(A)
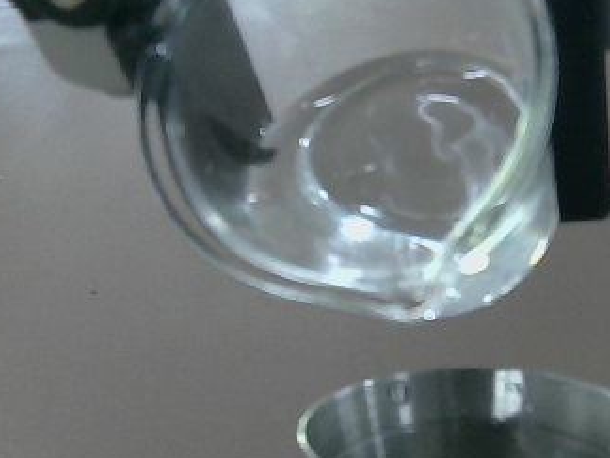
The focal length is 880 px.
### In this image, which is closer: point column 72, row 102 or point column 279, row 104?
Point column 279, row 104 is nearer.

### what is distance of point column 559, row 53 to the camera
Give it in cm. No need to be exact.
The depth is 11 cm.

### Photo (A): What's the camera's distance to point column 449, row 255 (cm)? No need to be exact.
I'd say 12 cm.

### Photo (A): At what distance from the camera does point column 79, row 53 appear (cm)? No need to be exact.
The depth is 13 cm.

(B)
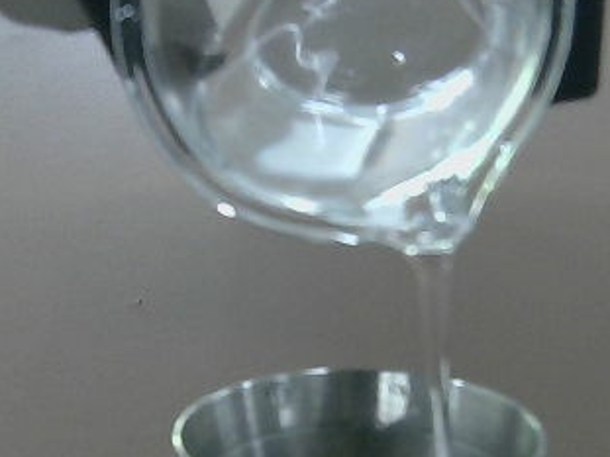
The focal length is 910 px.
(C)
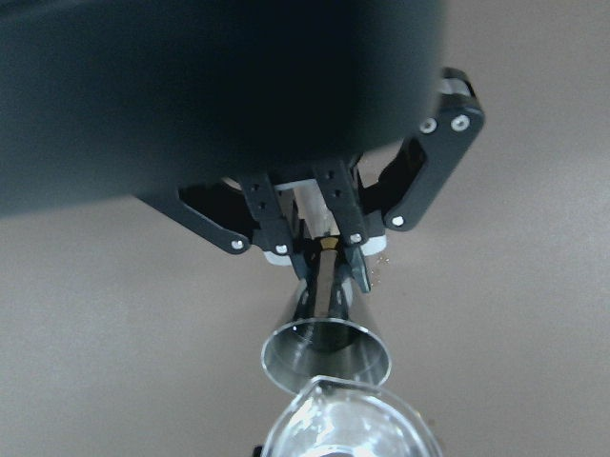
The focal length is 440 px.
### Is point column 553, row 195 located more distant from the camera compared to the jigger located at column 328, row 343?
yes

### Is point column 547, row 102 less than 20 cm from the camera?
no

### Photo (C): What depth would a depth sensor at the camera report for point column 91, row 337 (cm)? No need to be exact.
I'd say 37 cm.

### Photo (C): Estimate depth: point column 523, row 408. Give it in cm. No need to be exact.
About 35 cm from the camera.

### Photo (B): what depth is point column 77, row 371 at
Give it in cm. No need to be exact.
Its depth is about 41 cm.

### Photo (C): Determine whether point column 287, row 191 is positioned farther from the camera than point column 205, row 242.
no

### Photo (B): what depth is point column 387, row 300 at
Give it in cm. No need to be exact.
Somewhere near 43 cm.

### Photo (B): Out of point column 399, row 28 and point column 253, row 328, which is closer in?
Point column 399, row 28.

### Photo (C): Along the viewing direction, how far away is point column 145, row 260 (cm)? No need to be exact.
Roughly 36 cm.

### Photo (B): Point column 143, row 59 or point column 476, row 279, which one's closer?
Point column 143, row 59, I think.

